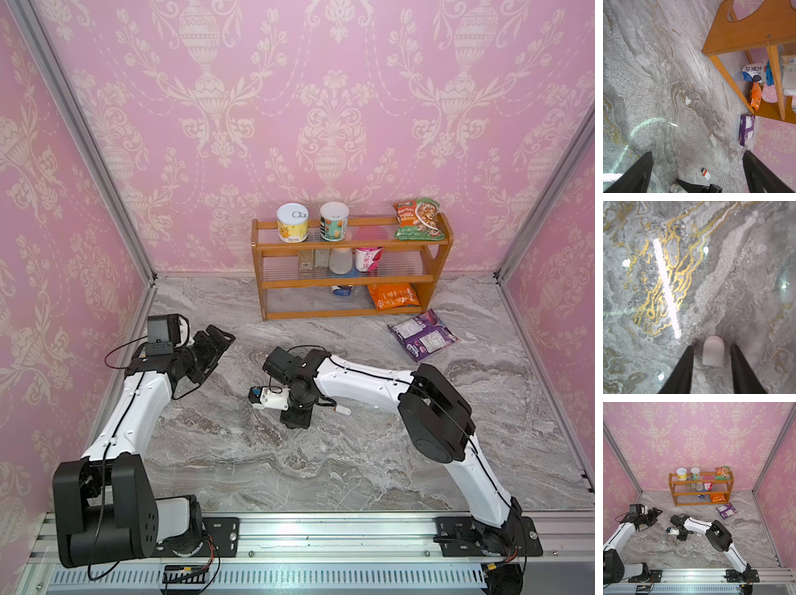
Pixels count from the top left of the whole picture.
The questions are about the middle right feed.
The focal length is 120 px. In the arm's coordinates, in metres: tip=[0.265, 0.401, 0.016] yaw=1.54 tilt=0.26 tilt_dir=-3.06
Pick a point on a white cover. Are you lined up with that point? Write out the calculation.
White cover: pixel (713, 351)
Where the gripper would land: (711, 353)
Error right in the picture ≈ 0.001 m
Error up in the picture ≈ 0.004 m
Picture right, in the arm's axes = (cos(yaw), sin(yaw)) = (cos(1.54), sin(1.54)) = (0.031, 1.000)
Picture up, in the arm's axes = (-sin(yaw), cos(yaw)) = (-1.000, 0.031)
Move = error right × picture right + error up × picture up = 0.001 × (0.031, 1.000) + 0.004 × (-1.000, 0.031) = (-0.004, 0.001) m
Goal = tip + move = (0.265, 0.401) + (-0.004, 0.001) = (0.261, 0.402) m
Length of the move = √((-0.004)² + 0.001²) = 0.004 m
Lined up (within 0.02 m)? 0.004 < 0.02, so yes
